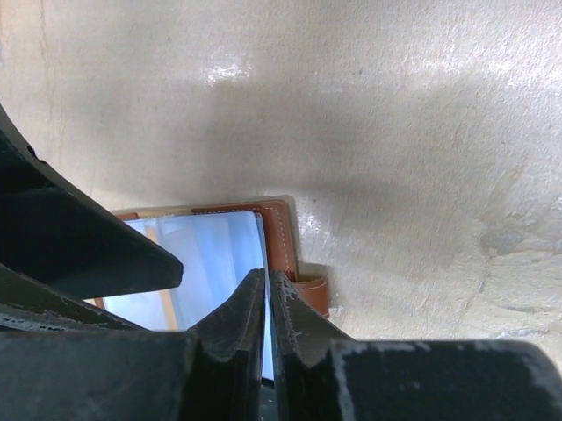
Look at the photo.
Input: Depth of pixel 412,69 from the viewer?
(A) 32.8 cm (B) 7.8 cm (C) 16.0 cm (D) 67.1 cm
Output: C
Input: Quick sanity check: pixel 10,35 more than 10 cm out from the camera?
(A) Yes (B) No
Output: A
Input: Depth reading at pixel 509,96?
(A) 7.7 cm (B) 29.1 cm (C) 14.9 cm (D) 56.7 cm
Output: C
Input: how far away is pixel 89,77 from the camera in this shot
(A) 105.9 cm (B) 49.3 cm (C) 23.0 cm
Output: C
